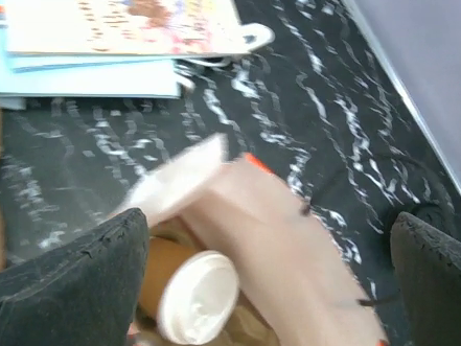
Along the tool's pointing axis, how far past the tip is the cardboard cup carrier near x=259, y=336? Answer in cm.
8.9cm in the pointing direction.

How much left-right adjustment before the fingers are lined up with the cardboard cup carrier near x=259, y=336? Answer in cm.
It's 1.4cm left.

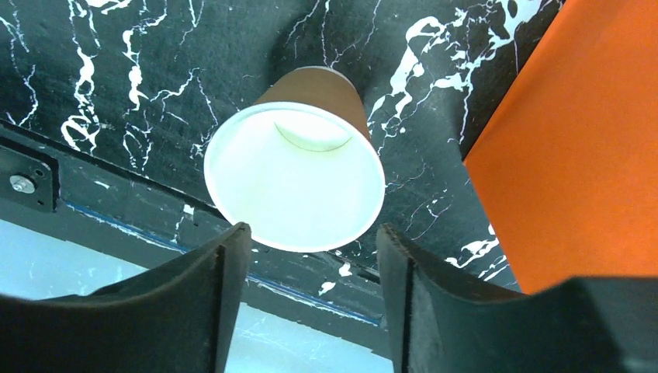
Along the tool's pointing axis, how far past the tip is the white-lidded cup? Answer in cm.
6.5cm in the pointing direction.

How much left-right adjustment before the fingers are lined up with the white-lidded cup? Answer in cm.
It's 1.4cm left.

